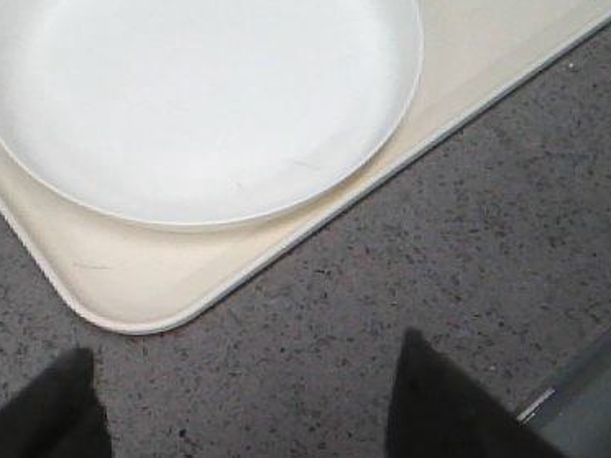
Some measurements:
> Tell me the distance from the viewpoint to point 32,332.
Around 11.2 inches.
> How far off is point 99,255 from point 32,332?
Around 1.5 inches.
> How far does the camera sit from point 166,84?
Around 13.3 inches.
